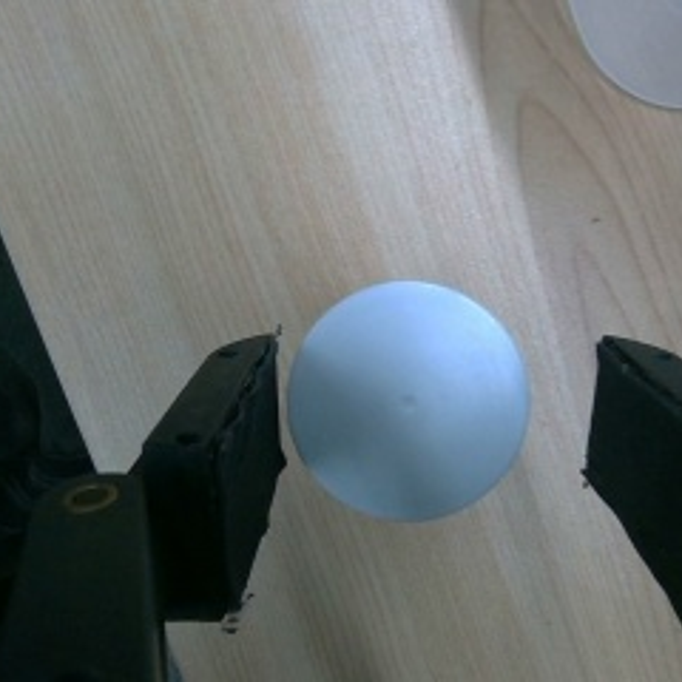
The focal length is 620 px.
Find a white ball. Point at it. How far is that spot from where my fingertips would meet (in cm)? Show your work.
Where the fingertips would meet: at (431, 376), depth ≈ 11.2 cm
White ball: at (407, 387), depth ≈ 10.0 cm
Ahead = object depth - fingertip depth = 10.0 - 11.2 = -1.2 cm
Right of the fingertips ≈ -0.5 cm
Down from the fingertips ≈ 0.1 cm
Distance = √(ahead² + right² + down²) = √((-1.2)² + (-0.5)² + 0.1²) = 1.3 cm
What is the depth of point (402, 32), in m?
0.151
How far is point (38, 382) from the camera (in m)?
0.236
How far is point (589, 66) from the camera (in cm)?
15.2
